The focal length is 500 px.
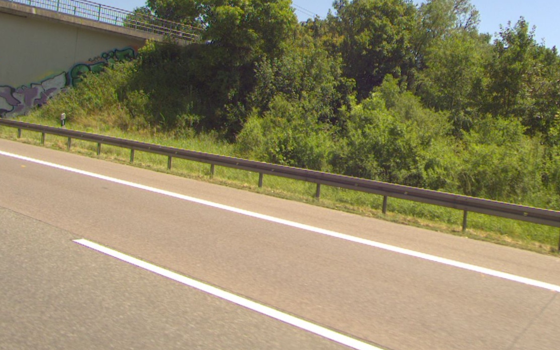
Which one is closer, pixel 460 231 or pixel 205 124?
pixel 460 231

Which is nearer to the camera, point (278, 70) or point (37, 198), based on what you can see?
point (37, 198)

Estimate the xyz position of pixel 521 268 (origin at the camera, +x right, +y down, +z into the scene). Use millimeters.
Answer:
(3778, 1411, 7507)

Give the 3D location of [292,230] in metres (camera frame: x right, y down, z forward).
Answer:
(0.24, 0.91, 8.67)

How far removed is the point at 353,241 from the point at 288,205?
3.91 meters

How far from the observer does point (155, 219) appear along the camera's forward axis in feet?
27.1

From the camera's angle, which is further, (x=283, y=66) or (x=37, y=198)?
(x=283, y=66)

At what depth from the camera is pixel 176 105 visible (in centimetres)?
2974

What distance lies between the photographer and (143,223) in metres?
7.72

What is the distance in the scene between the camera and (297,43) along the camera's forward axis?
3278 cm

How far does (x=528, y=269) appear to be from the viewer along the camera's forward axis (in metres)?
7.45

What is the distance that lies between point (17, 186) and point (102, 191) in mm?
1449

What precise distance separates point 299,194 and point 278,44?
1745cm

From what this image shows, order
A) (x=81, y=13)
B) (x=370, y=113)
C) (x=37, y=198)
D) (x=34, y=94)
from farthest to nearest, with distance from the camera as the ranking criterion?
(x=81, y=13), (x=34, y=94), (x=370, y=113), (x=37, y=198)

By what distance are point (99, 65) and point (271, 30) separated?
477 inches

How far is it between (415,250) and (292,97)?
21540mm

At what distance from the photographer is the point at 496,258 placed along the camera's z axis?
317 inches

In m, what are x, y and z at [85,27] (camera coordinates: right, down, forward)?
(-12.34, -9.10, 32.83)

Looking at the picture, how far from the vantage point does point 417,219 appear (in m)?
11.8

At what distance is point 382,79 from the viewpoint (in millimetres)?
33883

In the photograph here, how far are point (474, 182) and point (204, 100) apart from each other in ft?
64.7

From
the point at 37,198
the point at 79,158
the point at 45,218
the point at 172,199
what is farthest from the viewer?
the point at 79,158

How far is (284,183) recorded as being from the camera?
16456 millimetres
